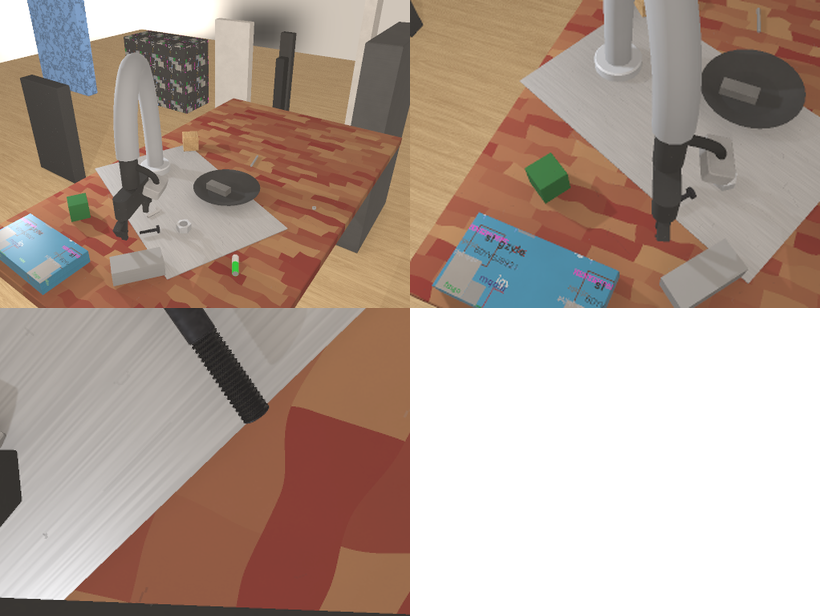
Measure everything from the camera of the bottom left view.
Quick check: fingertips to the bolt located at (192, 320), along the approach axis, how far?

1.5 cm

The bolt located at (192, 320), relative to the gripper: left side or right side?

left

